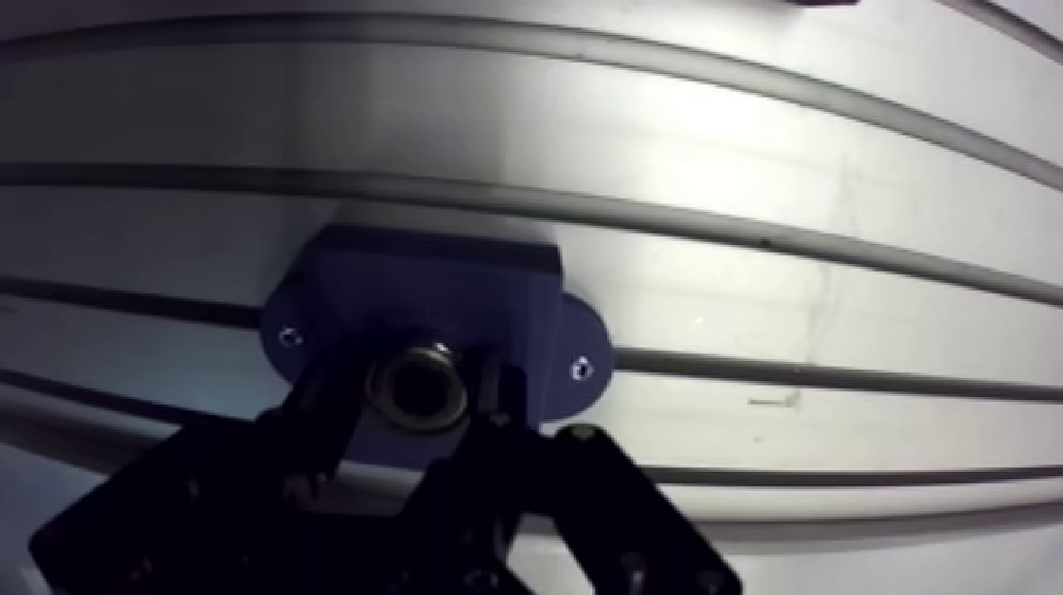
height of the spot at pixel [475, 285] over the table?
approximately 22 mm
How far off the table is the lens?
approximately 181 mm
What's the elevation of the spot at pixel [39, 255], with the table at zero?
approximately 0 mm
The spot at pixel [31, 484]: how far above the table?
approximately 15 mm
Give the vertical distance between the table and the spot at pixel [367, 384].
approximately 33 mm
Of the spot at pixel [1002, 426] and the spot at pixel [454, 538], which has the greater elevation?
the spot at pixel [454, 538]
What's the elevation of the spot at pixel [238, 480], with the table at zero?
approximately 100 mm
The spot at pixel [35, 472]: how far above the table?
approximately 15 mm
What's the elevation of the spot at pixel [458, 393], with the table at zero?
approximately 34 mm
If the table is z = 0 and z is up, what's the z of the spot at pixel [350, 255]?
approximately 22 mm
